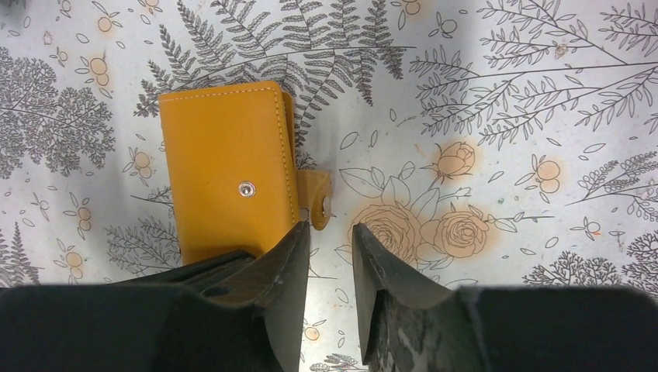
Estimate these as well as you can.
At what distance from the camera does the card holder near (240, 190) appear, in inches? Just the number.
6.6
Side of the card holder with respect to the end effector: left or right?
left
